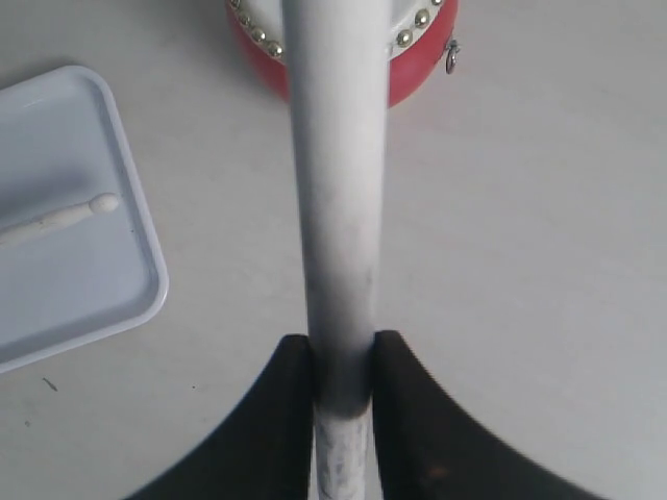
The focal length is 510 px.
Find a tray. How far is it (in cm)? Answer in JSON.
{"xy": [62, 282], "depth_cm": 37.5}
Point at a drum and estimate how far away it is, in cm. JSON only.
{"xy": [417, 78], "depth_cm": 30.8}
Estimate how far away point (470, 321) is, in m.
0.35
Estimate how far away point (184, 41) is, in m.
0.38
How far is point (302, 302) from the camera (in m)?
0.36
